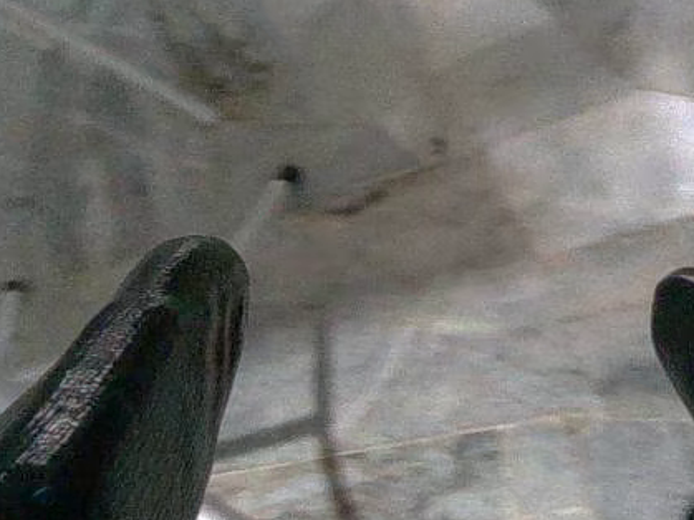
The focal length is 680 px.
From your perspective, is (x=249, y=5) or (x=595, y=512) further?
(x=249, y=5)

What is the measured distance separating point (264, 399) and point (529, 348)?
1.060 ft

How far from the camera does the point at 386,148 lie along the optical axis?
823 millimetres

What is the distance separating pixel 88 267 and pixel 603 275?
0.697 m

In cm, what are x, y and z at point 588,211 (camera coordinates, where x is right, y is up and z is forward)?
(26.0, 5.2, 69.7)

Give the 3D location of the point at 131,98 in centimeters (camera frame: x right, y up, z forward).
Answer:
(-31.3, 23.7, 101.7)

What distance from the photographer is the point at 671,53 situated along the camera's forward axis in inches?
28.85

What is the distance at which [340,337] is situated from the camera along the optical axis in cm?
78.4

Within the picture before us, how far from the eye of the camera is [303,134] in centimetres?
86.8

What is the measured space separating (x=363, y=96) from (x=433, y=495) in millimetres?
480

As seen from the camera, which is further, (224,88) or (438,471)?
(224,88)

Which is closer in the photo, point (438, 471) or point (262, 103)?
point (438, 471)

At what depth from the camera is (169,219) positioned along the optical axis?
931 millimetres

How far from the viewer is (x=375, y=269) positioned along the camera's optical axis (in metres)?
0.791

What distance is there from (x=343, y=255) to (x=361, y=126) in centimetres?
16.5

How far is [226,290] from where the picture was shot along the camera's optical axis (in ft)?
0.315

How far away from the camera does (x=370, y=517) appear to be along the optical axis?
0.711 metres

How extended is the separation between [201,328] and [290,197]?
0.781 m

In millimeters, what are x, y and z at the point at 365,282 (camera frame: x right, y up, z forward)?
(23, -27, 792)

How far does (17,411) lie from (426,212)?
2.408 feet

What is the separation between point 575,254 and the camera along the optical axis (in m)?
0.685
